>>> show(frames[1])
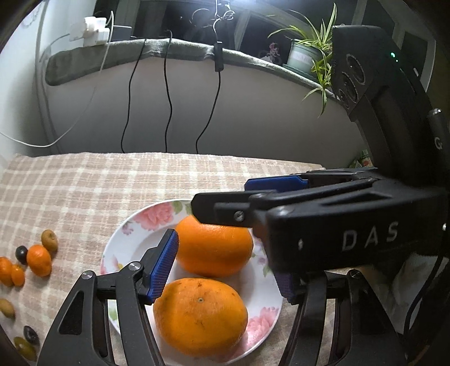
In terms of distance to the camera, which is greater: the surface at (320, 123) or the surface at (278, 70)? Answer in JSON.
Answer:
{"answer": "surface at (320, 123)"}
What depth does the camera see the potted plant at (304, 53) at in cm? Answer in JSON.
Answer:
{"answer_cm": 34.6}
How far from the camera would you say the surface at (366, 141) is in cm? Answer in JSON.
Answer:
{"answer_cm": 8.8}
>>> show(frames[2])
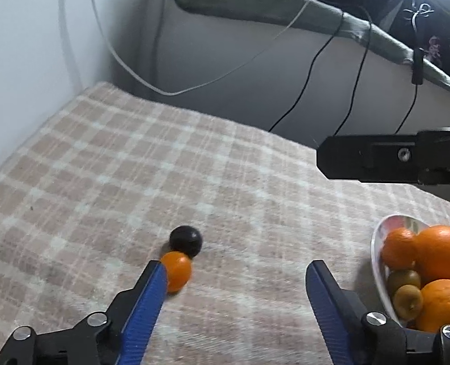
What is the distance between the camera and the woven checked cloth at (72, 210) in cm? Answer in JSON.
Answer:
{"answer_cm": 20.1}
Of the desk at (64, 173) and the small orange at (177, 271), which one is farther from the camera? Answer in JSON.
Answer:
{"answer": "desk"}
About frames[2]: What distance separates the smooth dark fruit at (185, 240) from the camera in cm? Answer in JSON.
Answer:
{"answer_cm": 19.5}
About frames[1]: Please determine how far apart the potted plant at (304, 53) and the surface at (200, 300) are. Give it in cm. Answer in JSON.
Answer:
{"answer_cm": 58.4}
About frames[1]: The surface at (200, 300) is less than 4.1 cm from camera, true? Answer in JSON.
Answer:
{"answer": false}
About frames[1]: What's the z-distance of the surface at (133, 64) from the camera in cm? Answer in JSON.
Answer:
{"answer_cm": 26.2}
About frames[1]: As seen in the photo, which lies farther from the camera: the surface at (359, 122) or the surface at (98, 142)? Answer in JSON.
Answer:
{"answer": "surface at (98, 142)"}
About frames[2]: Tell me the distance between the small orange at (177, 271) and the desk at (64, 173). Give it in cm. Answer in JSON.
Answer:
{"answer_cm": 14.8}
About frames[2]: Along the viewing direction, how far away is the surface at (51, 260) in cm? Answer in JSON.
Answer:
{"answer_cm": 16.2}
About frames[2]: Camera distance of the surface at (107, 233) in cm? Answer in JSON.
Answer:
{"answer_cm": 19.6}
